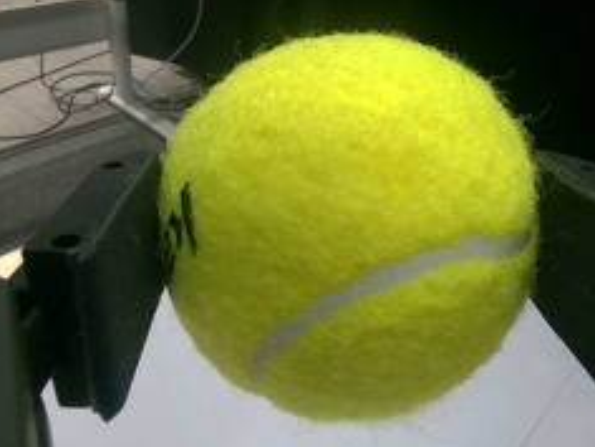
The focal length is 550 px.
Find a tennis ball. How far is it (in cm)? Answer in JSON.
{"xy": [349, 180], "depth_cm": 7.7}
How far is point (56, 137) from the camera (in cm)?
186.5
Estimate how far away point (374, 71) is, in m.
0.083
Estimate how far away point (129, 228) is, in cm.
9.0
